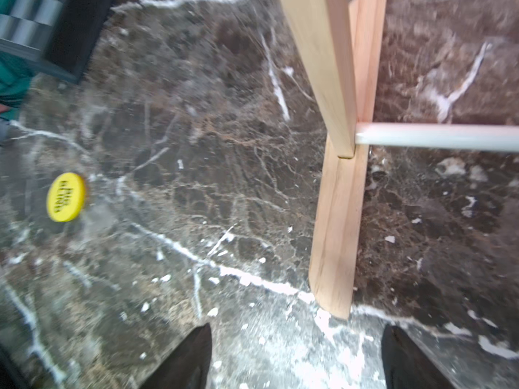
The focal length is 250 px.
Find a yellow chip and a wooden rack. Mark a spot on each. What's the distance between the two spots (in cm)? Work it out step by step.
Yellow chip: at (64, 196), depth ≈ 26.1 cm
Wooden rack: at (338, 220), depth ≈ 16.6 cm
Offset in the image plane ≈ 27.5 cm
Depth offset = 26.1 − 16.6 = 9.5 cm
Total distance = √(offset in the image plane² + depth offset²) = √(27.5² + 9.5²) = 29.1 cm
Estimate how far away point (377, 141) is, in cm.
16.5
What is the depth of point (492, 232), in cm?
14.9
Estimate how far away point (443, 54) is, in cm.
17.4
